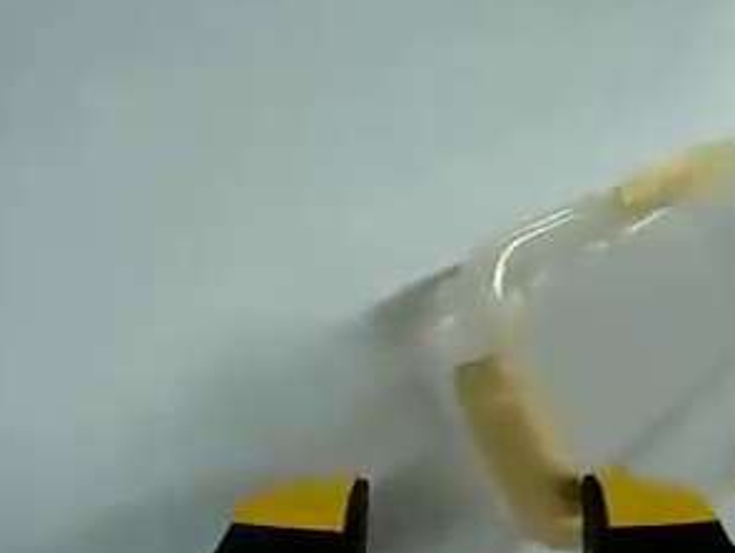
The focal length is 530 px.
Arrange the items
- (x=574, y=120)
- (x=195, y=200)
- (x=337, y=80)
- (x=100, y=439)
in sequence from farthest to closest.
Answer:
(x=574, y=120)
(x=337, y=80)
(x=195, y=200)
(x=100, y=439)

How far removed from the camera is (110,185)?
7.26 inches

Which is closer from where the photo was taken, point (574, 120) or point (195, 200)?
point (195, 200)

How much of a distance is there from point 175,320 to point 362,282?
7.1 cm

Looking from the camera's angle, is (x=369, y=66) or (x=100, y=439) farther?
(x=369, y=66)

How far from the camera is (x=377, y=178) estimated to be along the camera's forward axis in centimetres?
20.8

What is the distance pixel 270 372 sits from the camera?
0.605ft

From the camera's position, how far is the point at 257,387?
0.182m

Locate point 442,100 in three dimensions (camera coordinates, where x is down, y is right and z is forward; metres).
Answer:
(-0.077, 0.031, 0.223)

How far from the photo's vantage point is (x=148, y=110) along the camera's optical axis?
0.193 metres

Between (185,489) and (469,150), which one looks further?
(469,150)

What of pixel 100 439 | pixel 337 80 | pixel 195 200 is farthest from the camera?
pixel 337 80

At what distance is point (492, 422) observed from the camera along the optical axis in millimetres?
122

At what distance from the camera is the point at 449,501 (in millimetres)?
187

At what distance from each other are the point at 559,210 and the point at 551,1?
5.07 inches

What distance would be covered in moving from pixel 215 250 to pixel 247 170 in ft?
0.108

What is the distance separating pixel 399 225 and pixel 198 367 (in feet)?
0.310

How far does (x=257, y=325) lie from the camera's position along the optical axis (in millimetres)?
187

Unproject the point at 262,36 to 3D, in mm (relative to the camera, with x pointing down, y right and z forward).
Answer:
(-101, -50, 210)

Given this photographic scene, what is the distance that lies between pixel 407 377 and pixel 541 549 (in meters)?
0.093

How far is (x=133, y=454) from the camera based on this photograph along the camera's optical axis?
0.167m

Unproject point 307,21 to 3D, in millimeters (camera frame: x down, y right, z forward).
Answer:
(-112, -32, 216)

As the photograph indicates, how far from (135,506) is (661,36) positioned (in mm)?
372
